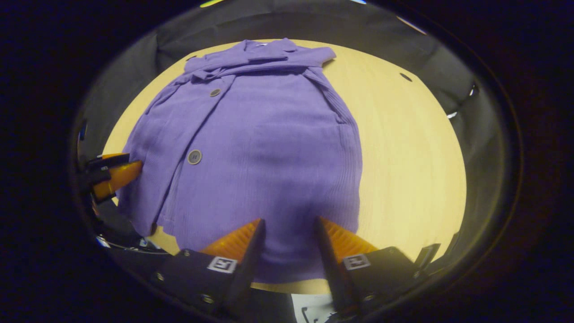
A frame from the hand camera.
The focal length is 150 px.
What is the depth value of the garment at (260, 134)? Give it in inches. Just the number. 7
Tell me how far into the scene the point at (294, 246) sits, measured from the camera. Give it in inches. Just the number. 5
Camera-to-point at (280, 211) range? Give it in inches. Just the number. 5
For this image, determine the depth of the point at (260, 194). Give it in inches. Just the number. 6
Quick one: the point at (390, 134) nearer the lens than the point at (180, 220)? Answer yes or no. no
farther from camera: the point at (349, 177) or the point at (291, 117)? point at (291, 117)
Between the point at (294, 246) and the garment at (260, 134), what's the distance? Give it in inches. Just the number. 6
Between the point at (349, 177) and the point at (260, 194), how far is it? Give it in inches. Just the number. 4
